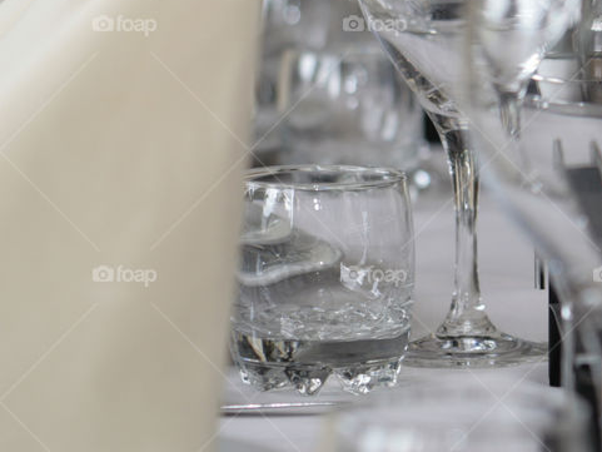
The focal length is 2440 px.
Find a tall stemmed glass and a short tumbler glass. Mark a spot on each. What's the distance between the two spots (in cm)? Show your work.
Tall stemmed glass: pixel (433, 23), depth ≈ 89.5 cm
Short tumbler glass: pixel (323, 278), depth ≈ 86.5 cm
Offset in the image plane ≈ 9.8 cm
Depth offset = 89.5 - 86.5 = 3.0 cm
Straight-line distance = √(offset in the image plane² + depth offset²) = √(9.8² + 3.0²) = 10.2 cm
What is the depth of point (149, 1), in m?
0.76
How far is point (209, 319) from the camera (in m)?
0.74
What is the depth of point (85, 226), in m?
0.74
